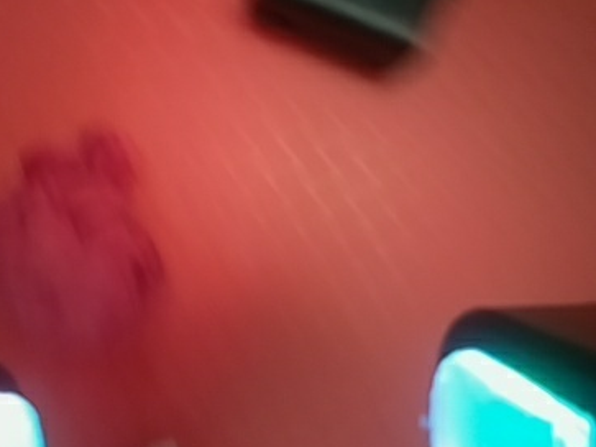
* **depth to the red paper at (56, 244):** 13.8 cm
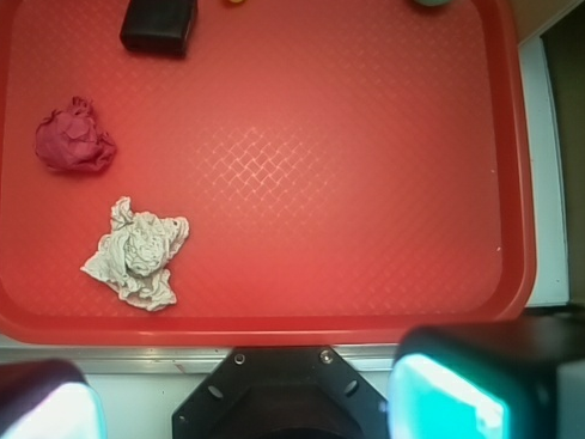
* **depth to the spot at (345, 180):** 30.1 cm
